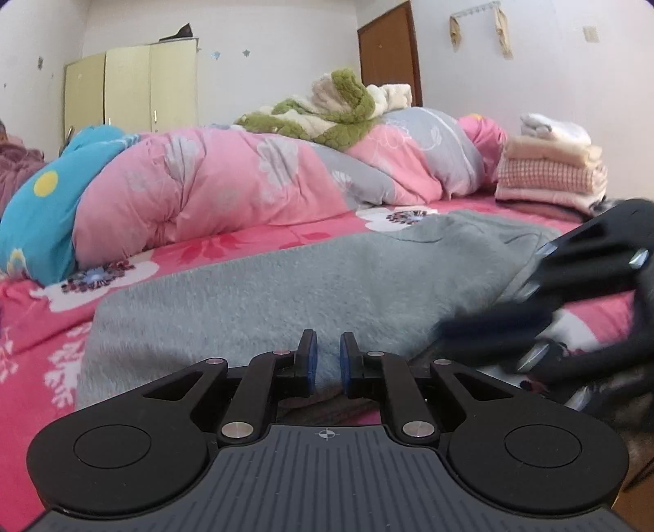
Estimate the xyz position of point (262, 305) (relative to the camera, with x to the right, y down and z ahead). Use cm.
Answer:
(-5.1, 2.7, 23.3)

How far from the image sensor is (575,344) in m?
0.17

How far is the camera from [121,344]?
0.17 metres

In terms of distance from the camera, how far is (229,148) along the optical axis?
0.52 meters

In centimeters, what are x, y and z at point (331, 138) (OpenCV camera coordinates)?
(0.8, -27.6, 60.4)

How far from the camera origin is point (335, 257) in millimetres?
300

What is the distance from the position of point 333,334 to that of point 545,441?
14.4 centimetres

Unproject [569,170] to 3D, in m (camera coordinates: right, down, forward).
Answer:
(0.561, -0.231, 0.522)

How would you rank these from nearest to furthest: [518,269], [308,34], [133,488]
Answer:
[133,488]
[518,269]
[308,34]

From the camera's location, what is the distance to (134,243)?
17.34 inches

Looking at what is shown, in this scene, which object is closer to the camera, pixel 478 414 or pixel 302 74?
pixel 478 414

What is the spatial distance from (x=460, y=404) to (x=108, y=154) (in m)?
0.65

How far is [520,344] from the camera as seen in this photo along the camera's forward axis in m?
0.12

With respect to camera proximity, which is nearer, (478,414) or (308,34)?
(478,414)

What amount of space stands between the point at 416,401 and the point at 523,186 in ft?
2.62

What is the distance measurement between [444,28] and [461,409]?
8.135ft

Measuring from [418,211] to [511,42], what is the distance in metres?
1.62

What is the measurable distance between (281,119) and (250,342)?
22.66 inches

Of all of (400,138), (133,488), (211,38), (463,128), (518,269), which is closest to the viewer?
(133,488)

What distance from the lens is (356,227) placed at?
22.56 inches

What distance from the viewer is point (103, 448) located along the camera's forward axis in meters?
0.04

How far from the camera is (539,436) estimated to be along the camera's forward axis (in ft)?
0.16
